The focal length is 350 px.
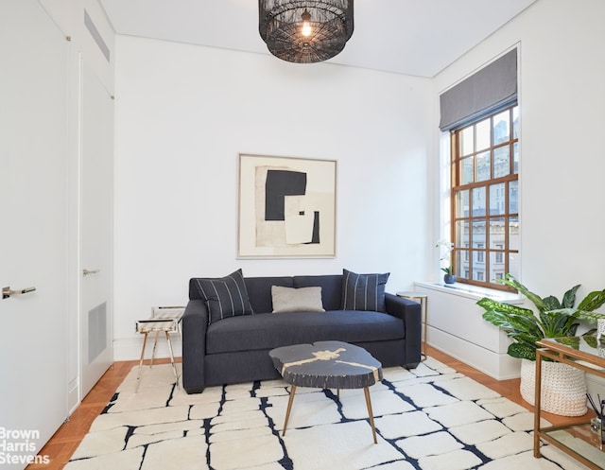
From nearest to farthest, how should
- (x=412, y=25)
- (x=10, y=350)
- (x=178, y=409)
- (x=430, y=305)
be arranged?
(x=10, y=350)
(x=178, y=409)
(x=412, y=25)
(x=430, y=305)

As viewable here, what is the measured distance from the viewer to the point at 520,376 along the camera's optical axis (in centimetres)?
297

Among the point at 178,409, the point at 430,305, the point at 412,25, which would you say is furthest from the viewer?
the point at 430,305

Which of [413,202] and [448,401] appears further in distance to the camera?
[413,202]

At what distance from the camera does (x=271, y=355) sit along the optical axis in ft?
7.77

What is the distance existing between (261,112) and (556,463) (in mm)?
3708

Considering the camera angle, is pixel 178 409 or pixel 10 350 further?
pixel 178 409

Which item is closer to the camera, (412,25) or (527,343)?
(527,343)

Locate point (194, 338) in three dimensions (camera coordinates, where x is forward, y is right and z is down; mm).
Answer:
(2719, -843, 802)

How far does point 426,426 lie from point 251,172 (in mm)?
2789

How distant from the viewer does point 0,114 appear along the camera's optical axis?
1653 mm

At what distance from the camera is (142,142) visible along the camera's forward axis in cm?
352

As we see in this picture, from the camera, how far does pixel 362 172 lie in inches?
163

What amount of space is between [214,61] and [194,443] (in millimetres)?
3491

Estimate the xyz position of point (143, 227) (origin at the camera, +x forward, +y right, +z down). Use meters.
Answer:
(3.52, -1.61, -0.08)

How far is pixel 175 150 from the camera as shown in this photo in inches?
142

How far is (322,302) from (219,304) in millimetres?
1111

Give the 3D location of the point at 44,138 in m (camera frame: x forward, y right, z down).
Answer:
(2.04, -1.51, -0.56)

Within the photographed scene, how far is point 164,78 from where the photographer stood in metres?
3.57

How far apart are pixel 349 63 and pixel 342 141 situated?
89cm

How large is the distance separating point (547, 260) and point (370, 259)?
1.76 m

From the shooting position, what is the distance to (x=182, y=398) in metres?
2.64

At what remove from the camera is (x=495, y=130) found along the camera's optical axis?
11.9 feet
